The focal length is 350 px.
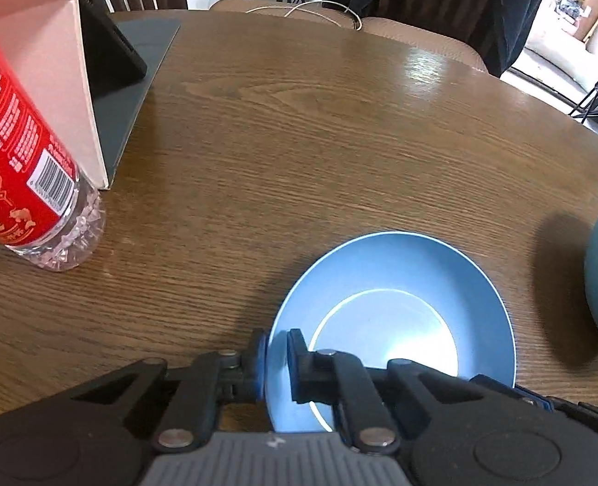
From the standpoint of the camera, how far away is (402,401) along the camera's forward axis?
0.080 m

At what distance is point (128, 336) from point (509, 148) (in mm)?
338

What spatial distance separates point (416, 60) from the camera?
0.967 feet

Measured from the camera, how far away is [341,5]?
2.453 feet

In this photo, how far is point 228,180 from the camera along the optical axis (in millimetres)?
218

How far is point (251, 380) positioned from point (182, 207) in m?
0.139

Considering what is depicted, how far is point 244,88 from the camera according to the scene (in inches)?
9.86

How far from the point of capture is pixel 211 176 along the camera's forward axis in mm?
218

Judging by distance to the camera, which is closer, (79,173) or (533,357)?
(79,173)

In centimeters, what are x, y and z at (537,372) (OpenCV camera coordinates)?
(17.7, 9.2, 19.5)

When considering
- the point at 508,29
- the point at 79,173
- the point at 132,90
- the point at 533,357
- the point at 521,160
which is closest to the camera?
the point at 79,173

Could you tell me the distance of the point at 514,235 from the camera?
0.764ft

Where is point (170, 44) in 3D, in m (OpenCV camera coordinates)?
(-0.115, -0.185, 0.265)

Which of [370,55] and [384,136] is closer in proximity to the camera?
[384,136]

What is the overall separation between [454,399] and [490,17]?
1.038 metres

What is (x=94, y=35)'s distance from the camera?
0.158 m

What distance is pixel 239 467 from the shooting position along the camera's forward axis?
5.0 centimetres

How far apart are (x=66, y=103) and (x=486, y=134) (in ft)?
1.059

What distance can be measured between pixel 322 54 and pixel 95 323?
27.9 cm

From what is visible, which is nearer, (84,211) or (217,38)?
(84,211)

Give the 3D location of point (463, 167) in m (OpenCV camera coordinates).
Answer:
(0.131, -0.060, 0.249)

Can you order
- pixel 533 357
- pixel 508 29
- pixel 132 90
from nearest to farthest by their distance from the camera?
1. pixel 533 357
2. pixel 132 90
3. pixel 508 29

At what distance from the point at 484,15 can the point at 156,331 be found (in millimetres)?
1049
